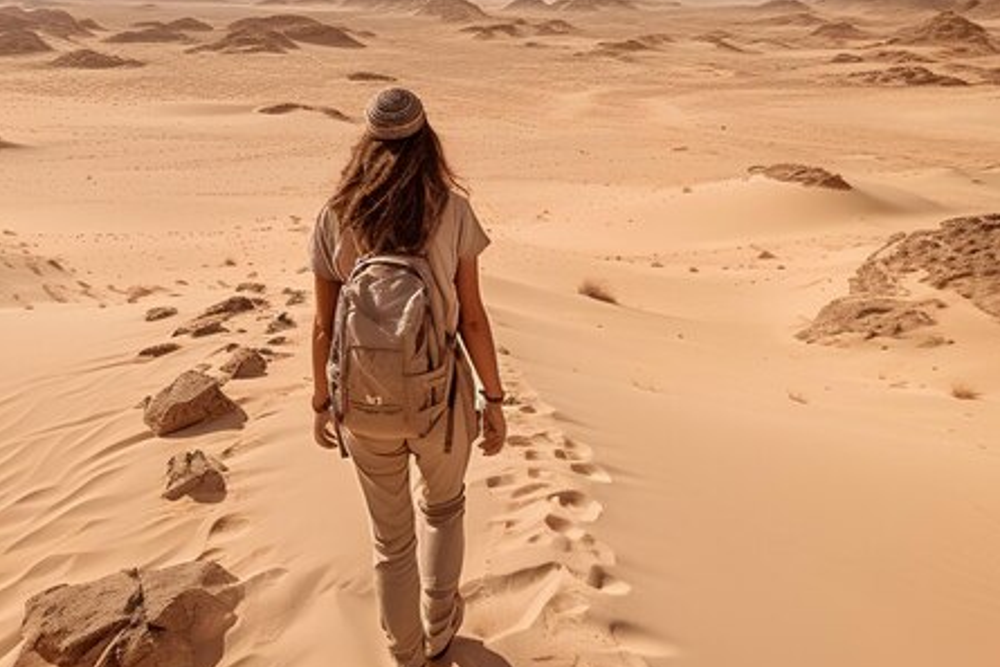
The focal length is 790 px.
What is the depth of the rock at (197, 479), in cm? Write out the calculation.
Opposite edges: (164, 477), (225, 477)
Real size: about 30.2 cm
Apparent size = 225 - 164 = 61 px
Distance from the camera = focal length * real size / apparent size = 790 * 30.2 / 61 = 391.1 cm
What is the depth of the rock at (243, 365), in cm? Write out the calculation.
Opposite edges: (219, 367), (267, 367)
Real size: about 33.2 cm
Apparent size = 267 - 219 = 48 px
Distance from the camera = focal length * real size / apparent size = 790 * 33.2 / 48 = 546.4 cm
